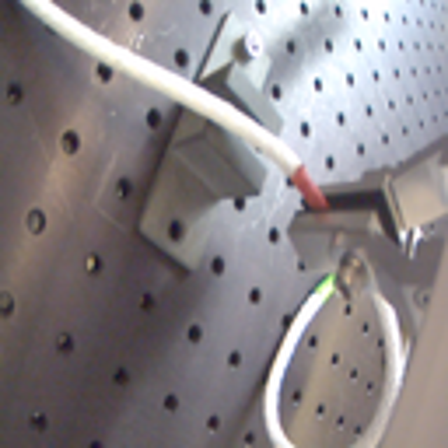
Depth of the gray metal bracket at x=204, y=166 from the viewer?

137 mm.

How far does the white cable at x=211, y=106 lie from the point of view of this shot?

114 mm.

